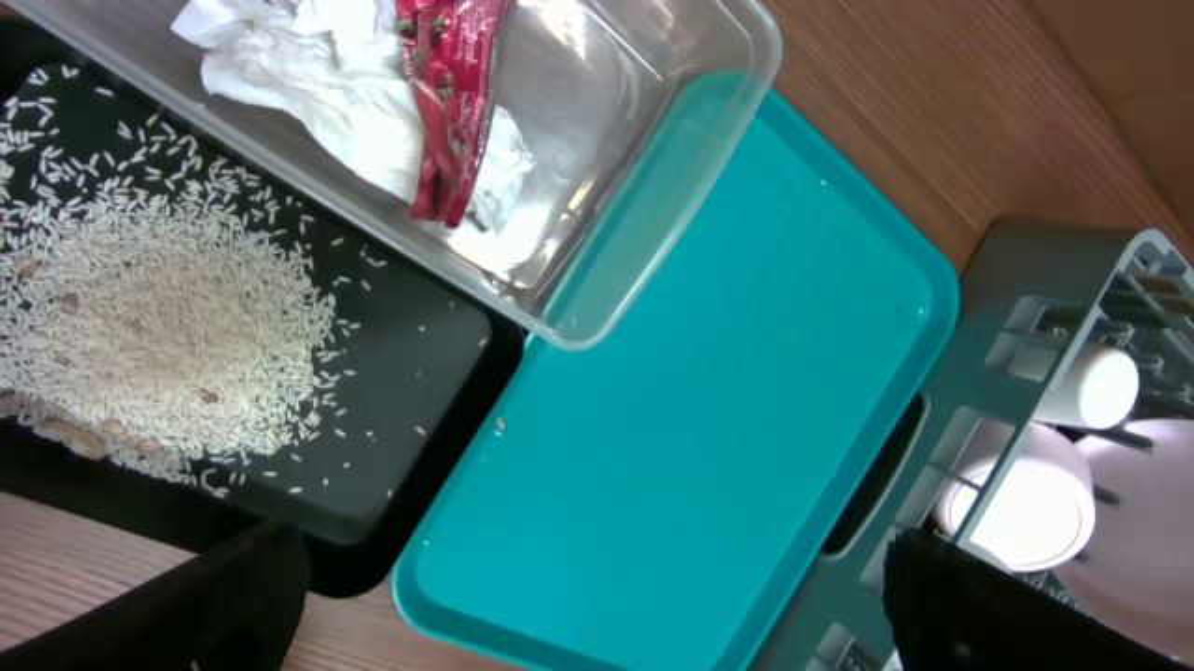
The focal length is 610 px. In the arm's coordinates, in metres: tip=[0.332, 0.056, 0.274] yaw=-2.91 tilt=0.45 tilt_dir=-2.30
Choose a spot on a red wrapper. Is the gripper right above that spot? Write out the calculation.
Red wrapper: pixel (450, 28)
Spot straight below the gripper: (421, 301)
Gap right in the picture: about 0.016 m
Gap up in the picture: about 0.136 m
Picture right, in the arm's axes = (cos(yaw), sin(yaw)) = (cos(-2.91), sin(-2.91)) = (-0.973, -0.230)
Picture up, in the arm's axes = (-sin(yaw), cos(yaw)) = (0.230, -0.973)
Move = gap right * picture right + gap up * picture up = 0.016 * (-0.973, -0.230) + 0.136 * (0.230, -0.973) = (0.016, -0.136) m
Target = tip + move = (0.332, 0.056) + (0.016, -0.136) = (0.348, -0.080) m
Distance to move = sqrt(0.016^2 + (-0.136)^2) = 0.137 m
Lined up (within 0.02 m)? 0.137 >= 0.02, so no
